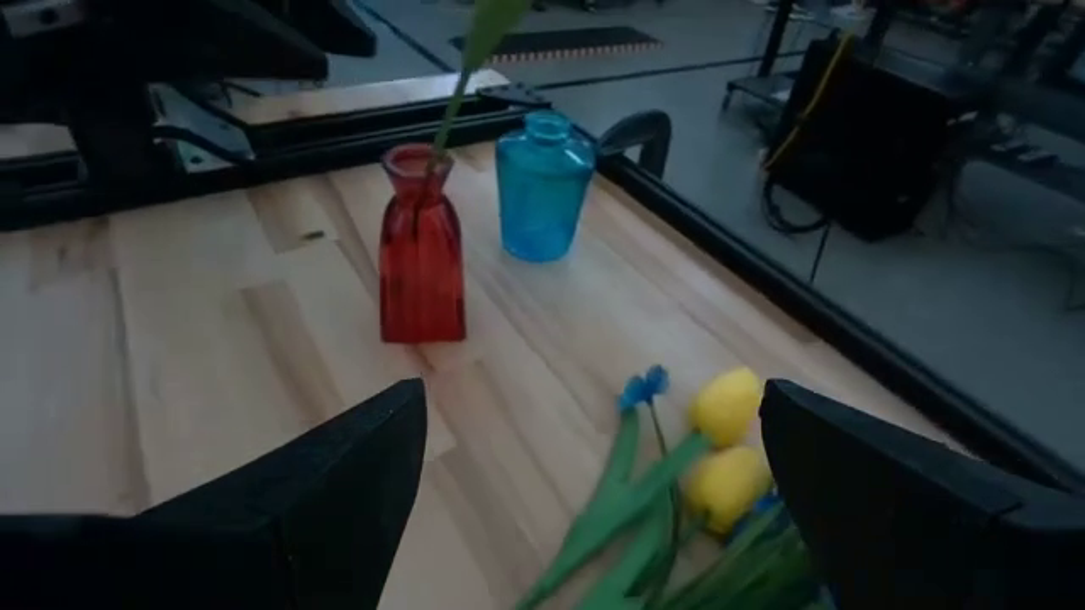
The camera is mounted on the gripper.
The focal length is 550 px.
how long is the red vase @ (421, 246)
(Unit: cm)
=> close to 11.6 cm
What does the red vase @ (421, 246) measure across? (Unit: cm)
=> Somewhere near 4.4 cm.
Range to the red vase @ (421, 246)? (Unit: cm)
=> I'd say 30.3 cm.
